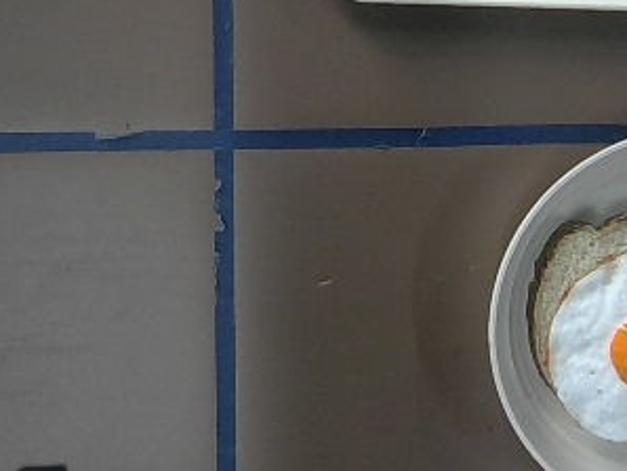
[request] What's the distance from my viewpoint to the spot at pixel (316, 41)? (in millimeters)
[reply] Approx. 485 millimetres
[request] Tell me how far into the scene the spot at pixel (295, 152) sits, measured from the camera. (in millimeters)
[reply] Approx. 494 millimetres
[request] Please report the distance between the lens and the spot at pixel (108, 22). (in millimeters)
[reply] Approx. 477 millimetres
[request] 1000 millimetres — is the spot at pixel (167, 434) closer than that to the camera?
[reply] Yes
